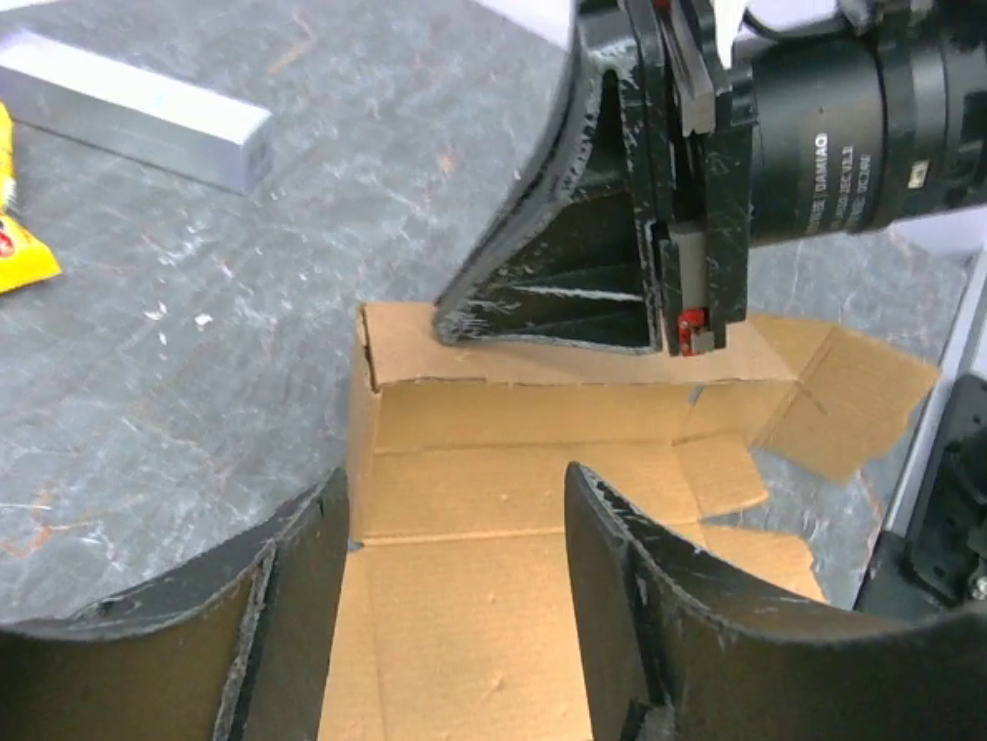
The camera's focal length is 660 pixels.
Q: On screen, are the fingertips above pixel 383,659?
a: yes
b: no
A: a
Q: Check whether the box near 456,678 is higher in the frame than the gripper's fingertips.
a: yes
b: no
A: b
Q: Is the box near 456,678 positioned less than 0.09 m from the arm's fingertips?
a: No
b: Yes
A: a
